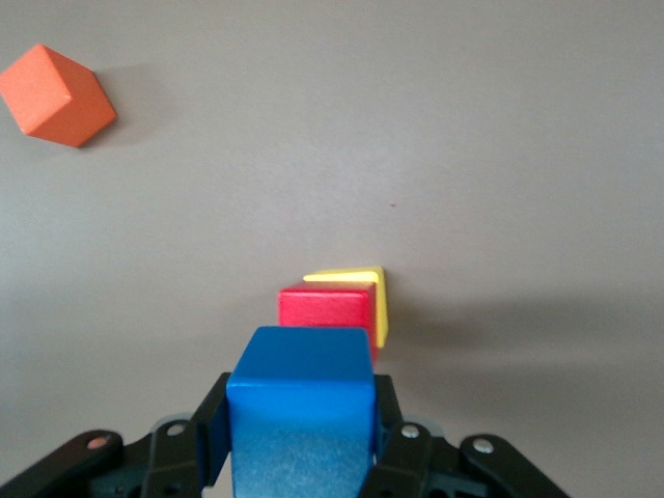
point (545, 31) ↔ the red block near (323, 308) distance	25 cm
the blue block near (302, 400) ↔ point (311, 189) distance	20 cm
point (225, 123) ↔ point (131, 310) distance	18 cm
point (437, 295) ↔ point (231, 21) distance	27 cm
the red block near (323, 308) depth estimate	21 cm
